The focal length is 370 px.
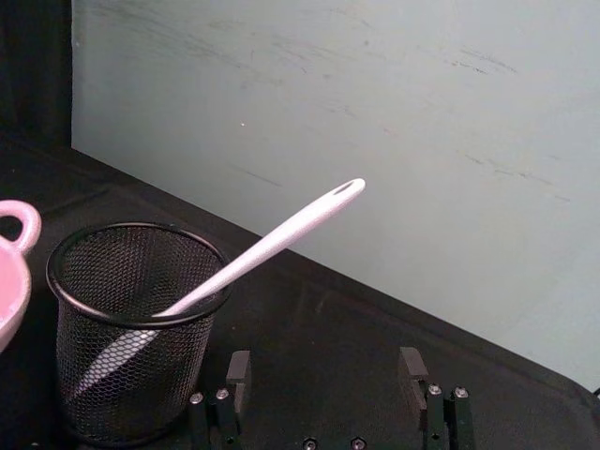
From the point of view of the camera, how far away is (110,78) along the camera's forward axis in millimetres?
786

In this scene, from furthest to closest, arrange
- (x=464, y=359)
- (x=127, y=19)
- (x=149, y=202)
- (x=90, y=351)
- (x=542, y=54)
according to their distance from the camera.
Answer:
(x=127, y=19), (x=542, y=54), (x=149, y=202), (x=464, y=359), (x=90, y=351)

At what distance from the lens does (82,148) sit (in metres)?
0.88

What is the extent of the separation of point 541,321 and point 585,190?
25.7cm

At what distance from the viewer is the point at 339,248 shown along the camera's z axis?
76.4 cm

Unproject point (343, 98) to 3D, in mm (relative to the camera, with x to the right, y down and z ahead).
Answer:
(79, -226, 656)

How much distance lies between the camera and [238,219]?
0.81 m

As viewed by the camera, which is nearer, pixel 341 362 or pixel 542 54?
pixel 341 362

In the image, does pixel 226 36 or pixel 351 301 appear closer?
pixel 351 301

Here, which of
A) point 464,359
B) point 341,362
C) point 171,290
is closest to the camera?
point 171,290

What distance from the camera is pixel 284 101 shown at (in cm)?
68.9

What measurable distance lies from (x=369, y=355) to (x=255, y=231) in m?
0.51

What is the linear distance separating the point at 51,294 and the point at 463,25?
25.23 inches

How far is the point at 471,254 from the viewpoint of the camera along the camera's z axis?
27.03 inches

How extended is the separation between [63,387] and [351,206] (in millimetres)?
584

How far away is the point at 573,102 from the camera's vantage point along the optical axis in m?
0.56

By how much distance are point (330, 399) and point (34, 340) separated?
22.0 cm

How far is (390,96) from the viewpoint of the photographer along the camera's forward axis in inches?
24.84

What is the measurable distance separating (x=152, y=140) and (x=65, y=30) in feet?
0.86

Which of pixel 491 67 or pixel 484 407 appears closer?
pixel 484 407

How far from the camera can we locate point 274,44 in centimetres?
65.8

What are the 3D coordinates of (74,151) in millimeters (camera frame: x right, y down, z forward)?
(-296, -98, 481)

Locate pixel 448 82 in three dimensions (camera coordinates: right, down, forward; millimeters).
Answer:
(243, -234, 598)
